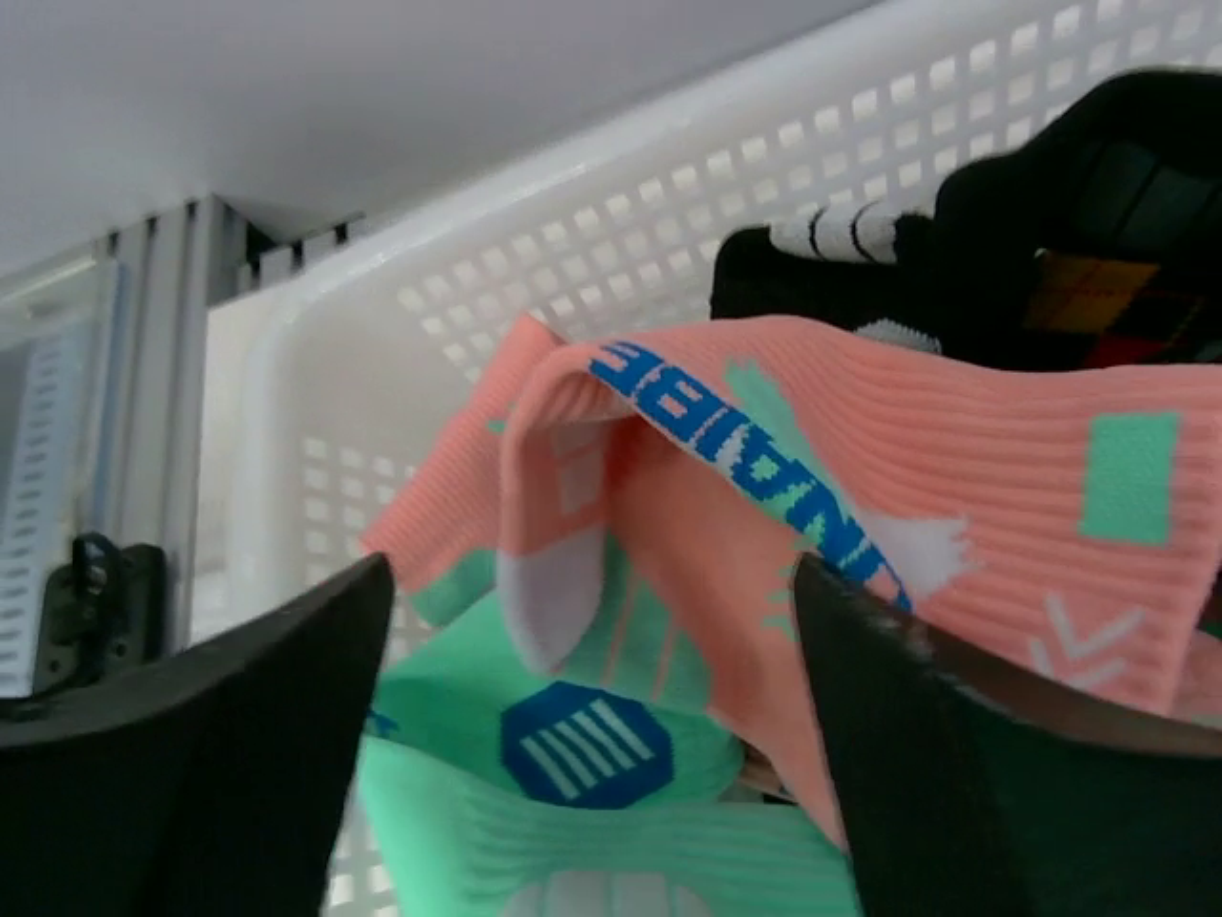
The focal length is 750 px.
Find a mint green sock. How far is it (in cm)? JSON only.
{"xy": [558, 744], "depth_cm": 20.9}
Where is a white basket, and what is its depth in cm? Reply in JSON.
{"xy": [596, 234], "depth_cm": 22.7}
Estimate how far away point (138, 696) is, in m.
0.077
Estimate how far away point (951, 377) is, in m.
0.155
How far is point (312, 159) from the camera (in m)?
0.421
